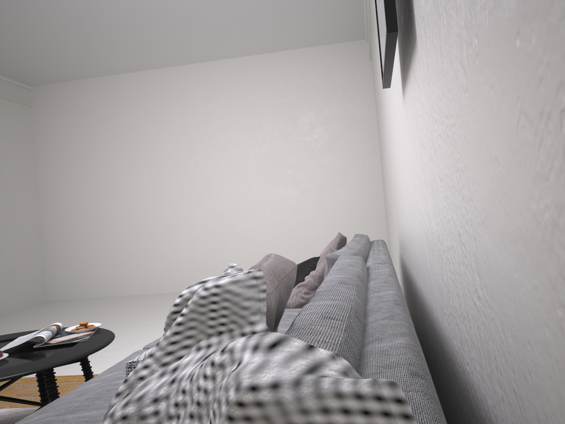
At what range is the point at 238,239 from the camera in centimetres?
686

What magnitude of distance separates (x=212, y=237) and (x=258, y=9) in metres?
3.12

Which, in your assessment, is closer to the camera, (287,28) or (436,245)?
(436,245)

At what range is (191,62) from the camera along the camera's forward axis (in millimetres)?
6884

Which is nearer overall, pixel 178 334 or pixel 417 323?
pixel 178 334

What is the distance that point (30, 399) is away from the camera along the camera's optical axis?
9.20 ft

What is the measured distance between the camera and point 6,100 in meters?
6.83

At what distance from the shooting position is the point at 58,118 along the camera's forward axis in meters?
7.25

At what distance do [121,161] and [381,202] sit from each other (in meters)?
3.78

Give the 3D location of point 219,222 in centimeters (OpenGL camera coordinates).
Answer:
(-117, -14, -690)

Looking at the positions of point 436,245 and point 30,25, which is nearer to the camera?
point 436,245

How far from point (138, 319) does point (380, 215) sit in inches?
131

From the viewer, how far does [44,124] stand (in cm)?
728

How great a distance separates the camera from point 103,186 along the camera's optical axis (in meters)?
7.15

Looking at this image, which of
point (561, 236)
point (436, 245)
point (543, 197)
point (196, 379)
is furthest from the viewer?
point (436, 245)

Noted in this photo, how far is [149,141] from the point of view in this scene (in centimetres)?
704

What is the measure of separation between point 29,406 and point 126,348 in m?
1.19

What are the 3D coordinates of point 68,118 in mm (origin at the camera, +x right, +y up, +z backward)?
(-3459, 1391, -7228)

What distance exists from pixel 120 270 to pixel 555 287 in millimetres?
7346

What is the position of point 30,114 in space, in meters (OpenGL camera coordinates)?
(-4.06, 1.47, -7.29)

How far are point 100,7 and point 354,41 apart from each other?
3218 millimetres

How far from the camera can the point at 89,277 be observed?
719 cm

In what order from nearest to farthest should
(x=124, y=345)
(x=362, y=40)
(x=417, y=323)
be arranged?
1. (x=417, y=323)
2. (x=124, y=345)
3. (x=362, y=40)
